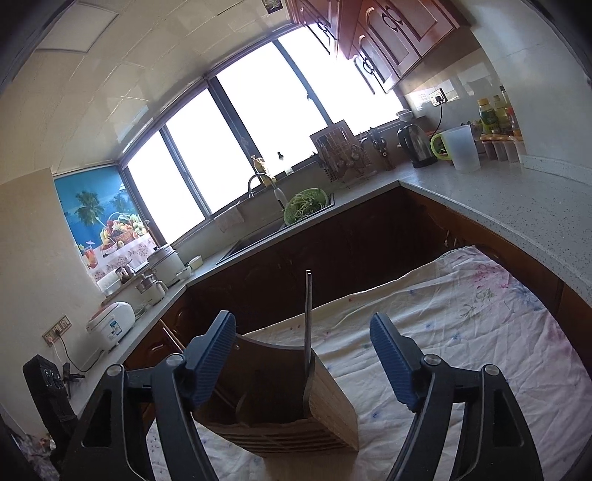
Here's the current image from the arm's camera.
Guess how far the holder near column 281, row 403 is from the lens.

Looks like 198 millimeters.

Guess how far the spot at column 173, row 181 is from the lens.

Looks like 1873 millimeters.

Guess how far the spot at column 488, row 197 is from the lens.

Looks like 402 millimeters.

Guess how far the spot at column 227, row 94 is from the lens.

Looks like 1530 millimeters.

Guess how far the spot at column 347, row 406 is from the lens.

Looks like 220 millimeters.

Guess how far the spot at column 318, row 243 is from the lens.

Looks like 1154 millimeters.

